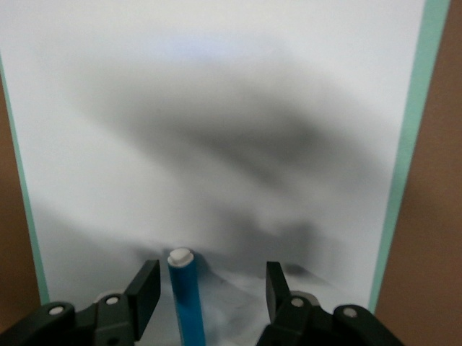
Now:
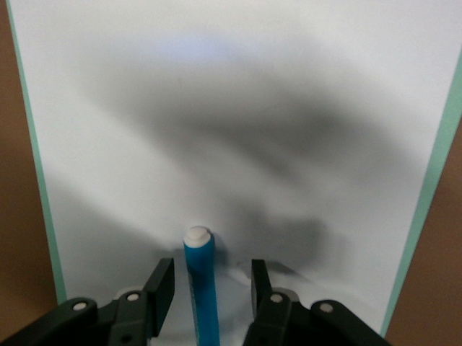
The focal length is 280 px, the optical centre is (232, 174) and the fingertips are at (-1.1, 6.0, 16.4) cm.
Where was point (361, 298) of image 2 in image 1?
[350, 297]
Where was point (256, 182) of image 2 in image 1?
[245, 192]
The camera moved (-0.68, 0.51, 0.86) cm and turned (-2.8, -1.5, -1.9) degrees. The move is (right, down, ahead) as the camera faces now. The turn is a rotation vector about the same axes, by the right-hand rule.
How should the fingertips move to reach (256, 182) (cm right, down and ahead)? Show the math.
In image 1: (245, 192)
Lens distortion: small
Corrected for the turn = (245, 192) rotated by (2.8, 1.5, 1.9) degrees = (252, 179)
Shift in x = 252 - 256 = -4 px, too small to triangulate
Depth by eye ≈ 15.1 cm
Right of the camera = (x - centre x) × depth / focal length = (256 - 232) × 15.1 / 280 = 1.3 cm
Down from the camera = (y - centre y) × depth / focal length = (182 - 174) × 15.1 / 280 = 0.4 cm
Offset = (right, down, depth) - fingertips = (1.3, 0.4, 15.1) - (-1.1, 6.0, 16.4) = (2.4, -5.6, -1.3) cm
Would the fingertips close on that exact spot? no
